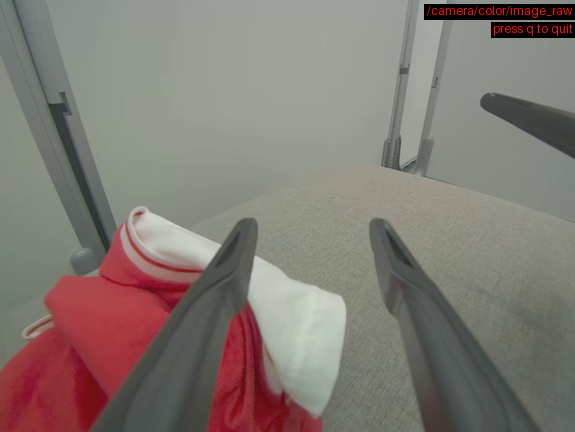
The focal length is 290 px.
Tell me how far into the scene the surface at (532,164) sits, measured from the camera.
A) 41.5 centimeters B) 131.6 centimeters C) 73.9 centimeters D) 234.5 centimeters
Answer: C) 73.9 centimeters
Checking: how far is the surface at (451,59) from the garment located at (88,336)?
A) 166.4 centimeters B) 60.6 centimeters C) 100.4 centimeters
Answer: C) 100.4 centimeters
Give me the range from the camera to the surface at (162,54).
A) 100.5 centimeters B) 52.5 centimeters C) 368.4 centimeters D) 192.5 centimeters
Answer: B) 52.5 centimeters
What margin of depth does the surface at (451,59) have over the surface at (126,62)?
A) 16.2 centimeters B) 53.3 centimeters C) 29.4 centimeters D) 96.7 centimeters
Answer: C) 29.4 centimeters
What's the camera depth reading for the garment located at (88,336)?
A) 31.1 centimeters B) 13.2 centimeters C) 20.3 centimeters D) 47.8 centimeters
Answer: B) 13.2 centimeters
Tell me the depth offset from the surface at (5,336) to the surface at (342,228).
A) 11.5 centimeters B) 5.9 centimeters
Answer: A) 11.5 centimeters
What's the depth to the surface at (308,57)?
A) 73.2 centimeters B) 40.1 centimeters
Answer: A) 73.2 centimeters
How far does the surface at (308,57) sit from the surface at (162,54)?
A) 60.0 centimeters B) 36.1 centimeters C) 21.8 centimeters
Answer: B) 36.1 centimeters
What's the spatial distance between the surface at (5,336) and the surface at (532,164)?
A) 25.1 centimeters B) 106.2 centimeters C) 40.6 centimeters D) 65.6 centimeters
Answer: B) 106.2 centimeters
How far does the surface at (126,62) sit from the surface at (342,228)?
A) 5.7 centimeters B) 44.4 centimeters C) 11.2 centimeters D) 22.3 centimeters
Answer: B) 44.4 centimeters
